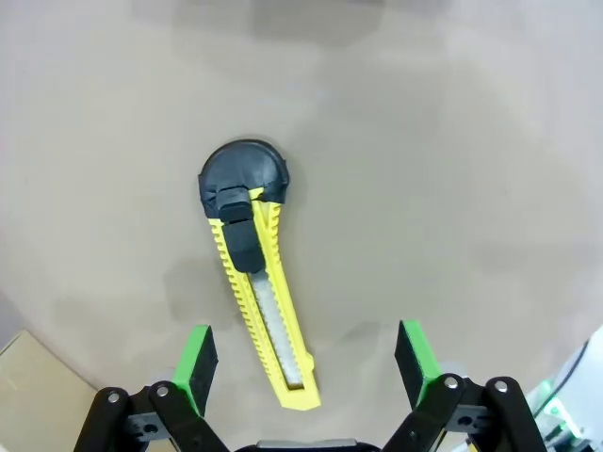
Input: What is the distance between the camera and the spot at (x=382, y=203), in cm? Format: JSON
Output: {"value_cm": 14.1}
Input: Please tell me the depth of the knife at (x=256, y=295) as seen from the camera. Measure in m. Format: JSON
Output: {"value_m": 0.155}
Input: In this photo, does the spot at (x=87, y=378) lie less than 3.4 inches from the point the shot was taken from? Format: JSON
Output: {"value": false}
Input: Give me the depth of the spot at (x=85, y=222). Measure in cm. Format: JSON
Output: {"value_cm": 14.6}
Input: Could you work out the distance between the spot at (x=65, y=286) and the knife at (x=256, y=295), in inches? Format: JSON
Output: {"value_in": 4.5}
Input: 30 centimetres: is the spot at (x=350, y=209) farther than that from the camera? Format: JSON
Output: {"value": false}
